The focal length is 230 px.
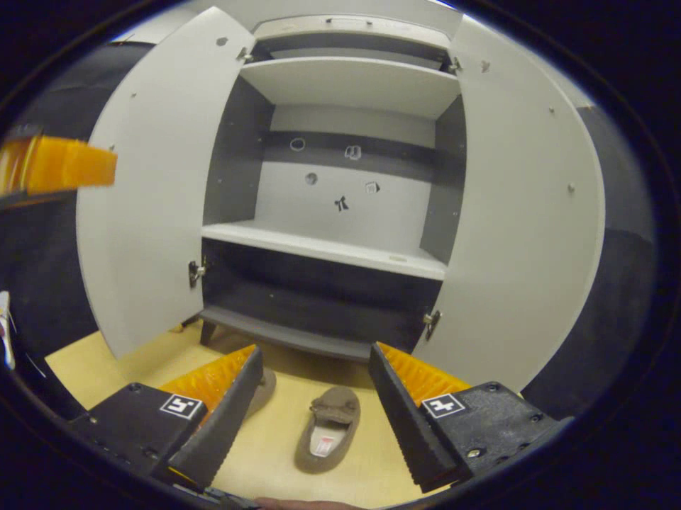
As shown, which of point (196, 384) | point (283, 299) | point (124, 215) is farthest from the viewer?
point (283, 299)

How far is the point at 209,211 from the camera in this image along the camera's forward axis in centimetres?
41.4

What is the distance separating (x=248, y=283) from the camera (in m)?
0.602

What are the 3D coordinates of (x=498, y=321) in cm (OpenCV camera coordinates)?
(18.6, 8.3, 20.4)

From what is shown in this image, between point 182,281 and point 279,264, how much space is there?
0.997 feet

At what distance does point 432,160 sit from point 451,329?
520mm

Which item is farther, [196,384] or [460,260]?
[460,260]

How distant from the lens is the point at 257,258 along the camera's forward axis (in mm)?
621

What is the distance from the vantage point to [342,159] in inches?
23.56

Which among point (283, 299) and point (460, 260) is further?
point (283, 299)

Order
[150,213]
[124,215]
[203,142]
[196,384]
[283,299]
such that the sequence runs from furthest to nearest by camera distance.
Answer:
[283,299]
[203,142]
[150,213]
[124,215]
[196,384]

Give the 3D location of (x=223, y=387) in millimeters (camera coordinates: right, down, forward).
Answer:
(-54, 73, 80)

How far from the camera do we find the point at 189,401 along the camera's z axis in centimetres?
5.6

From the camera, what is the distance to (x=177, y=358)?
0.358 metres

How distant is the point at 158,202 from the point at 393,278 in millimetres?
573

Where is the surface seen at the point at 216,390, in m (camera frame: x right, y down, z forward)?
(-0.056, 0.073, 0.076)

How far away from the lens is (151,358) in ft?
1.049

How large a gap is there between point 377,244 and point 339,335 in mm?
321

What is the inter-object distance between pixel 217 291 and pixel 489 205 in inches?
22.72

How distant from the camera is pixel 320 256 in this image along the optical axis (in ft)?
1.201

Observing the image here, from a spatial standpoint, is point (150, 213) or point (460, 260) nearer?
point (150, 213)

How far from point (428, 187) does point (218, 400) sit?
67.0 cm

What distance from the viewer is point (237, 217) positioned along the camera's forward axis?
545mm
